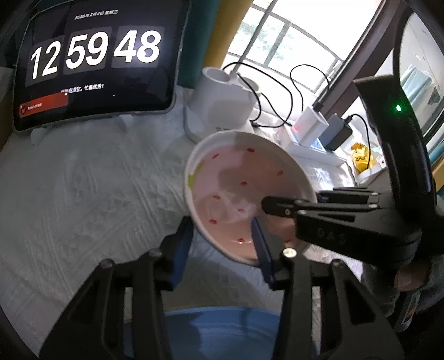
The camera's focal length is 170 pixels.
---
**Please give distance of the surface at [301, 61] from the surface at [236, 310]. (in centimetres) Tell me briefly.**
Close to 215.3 cm.

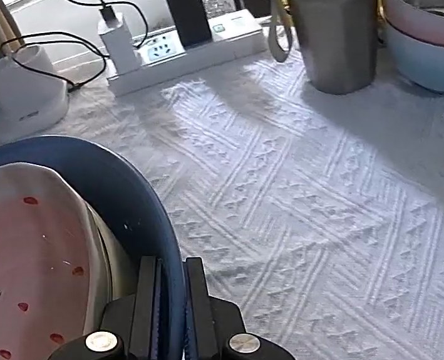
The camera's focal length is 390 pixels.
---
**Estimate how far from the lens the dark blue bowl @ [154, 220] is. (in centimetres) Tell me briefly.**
I'd say 11.9 cm.

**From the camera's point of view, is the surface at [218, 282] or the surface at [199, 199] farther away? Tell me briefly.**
The surface at [199, 199] is the farther one.

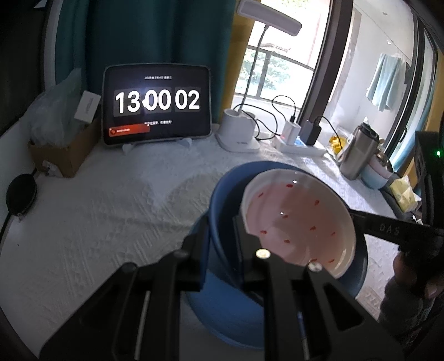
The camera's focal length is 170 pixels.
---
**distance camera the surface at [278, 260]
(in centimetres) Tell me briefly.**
The depth is 7.2 cm.

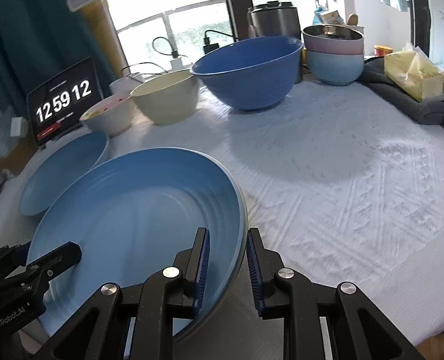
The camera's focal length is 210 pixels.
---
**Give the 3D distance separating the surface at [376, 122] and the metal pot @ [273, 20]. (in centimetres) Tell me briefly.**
It comes to 23.5 cm.

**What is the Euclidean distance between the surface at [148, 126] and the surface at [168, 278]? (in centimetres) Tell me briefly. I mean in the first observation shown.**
They're about 18.1 cm apart.

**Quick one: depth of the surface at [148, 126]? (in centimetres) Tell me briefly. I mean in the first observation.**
I'd say 19.2 cm.

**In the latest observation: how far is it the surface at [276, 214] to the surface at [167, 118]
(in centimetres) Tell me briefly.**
About 23.1 cm.

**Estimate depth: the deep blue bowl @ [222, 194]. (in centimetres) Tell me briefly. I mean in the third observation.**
Estimated at 14.0 cm.

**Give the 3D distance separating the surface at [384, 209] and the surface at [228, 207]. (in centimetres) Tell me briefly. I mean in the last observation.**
12.8 cm

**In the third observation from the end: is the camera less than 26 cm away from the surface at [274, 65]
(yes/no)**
no

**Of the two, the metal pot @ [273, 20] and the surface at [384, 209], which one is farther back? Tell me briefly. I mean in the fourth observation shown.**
The metal pot @ [273, 20], I'd say.

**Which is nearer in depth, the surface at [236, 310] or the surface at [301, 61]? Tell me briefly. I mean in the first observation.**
The closer one is the surface at [236, 310].

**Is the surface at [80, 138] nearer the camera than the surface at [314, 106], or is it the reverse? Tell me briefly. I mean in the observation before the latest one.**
I'd say the surface at [80, 138].

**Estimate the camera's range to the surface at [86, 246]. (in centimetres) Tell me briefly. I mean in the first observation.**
10.0 cm from the camera.

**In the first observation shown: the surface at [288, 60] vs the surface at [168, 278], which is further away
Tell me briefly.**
The surface at [288, 60] is the more distant one.

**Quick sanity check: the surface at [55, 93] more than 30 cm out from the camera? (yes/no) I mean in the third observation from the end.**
yes

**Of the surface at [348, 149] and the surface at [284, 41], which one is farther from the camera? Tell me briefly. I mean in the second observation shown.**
I think the surface at [284, 41].

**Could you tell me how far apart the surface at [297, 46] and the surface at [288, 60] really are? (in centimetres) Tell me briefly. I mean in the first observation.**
Close to 21.4 cm.

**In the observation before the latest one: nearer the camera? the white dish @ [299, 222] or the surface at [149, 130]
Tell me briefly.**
It's the white dish @ [299, 222].

